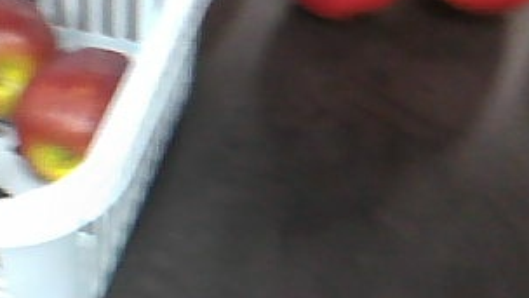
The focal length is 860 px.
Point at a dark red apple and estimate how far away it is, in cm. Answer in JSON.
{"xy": [63, 105], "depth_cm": 45.6}
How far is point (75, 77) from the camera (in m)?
0.46
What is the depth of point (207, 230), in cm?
48.8
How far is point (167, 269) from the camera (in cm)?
47.2
